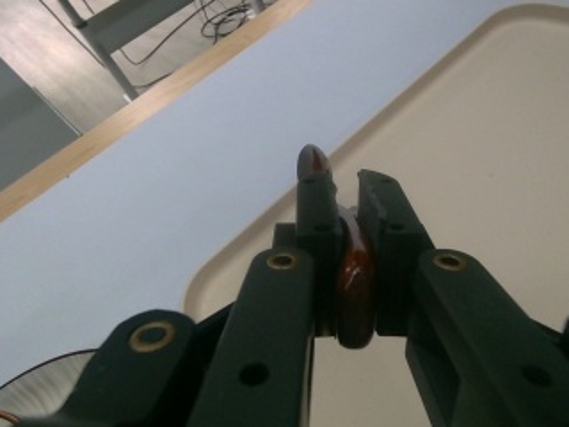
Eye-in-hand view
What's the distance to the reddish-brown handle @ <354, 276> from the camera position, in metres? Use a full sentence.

Along the camera's viewing axis, the reddish-brown handle @ <354, 276> is 0.085 metres out.

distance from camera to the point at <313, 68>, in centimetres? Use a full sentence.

The camera is separated from the point at <313, 68> by 38.1 centimetres.

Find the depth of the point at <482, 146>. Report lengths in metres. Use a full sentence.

In camera coordinates, the point at <482, 146> has a depth of 0.253 metres.

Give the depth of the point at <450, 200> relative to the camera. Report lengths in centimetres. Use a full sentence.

In camera coordinates, the point at <450, 200> has a depth of 23.6 centimetres.

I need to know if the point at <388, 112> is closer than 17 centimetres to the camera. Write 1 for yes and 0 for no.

0

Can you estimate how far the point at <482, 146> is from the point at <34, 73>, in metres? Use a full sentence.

Measured point to point, the point at <34, 73> and the point at <482, 146> are 3.057 metres apart.

